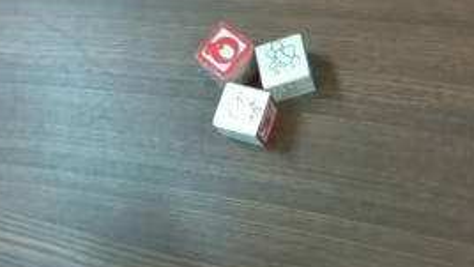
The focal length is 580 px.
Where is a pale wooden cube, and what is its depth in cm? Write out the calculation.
Pixel: (283, 57)
Edge pixels: (277, 40), (291, 97)
Span in pixels = sqrt((291 - 277)^2 + (97 - 40)^2) = 59 px
Real span: about 3.7 cm
Distance from the camera = focal length * real span / span in pixels = 580 * 3.7 / 59 = 36.4 cm
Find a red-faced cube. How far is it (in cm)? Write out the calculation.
Pixel: (223, 55)
Edge pixels: (209, 37), (249, 77)
Span in pixels = sqrt((249 - 209)^2 + (77 - 37)^2) = 57 px
Real span: about 3.7 cm
Distance from the camera = focal length * real span / span in pixels = 580 * 3.7 / 57 = 37.6 cm
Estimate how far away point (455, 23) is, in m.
0.363
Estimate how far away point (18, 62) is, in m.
0.456
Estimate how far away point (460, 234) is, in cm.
34.5
